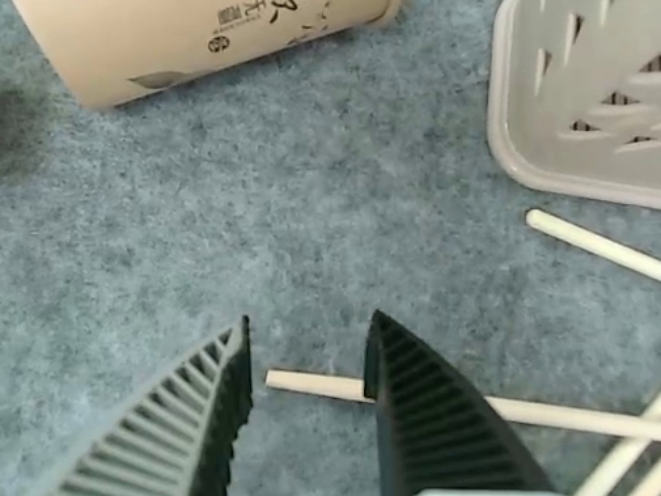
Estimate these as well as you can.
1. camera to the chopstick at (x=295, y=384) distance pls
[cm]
Somewhere near 16.7 centimetres.
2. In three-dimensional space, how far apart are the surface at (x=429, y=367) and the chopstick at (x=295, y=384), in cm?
About 5.9 centimetres, straight-line.
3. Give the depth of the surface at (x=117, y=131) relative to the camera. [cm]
The surface at (x=117, y=131) sits about 19.3 centimetres away.
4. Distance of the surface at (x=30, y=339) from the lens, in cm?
I'd estimate 17.4 centimetres.
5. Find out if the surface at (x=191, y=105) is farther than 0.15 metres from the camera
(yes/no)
yes
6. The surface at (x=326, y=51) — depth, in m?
Close to 0.201 metres.
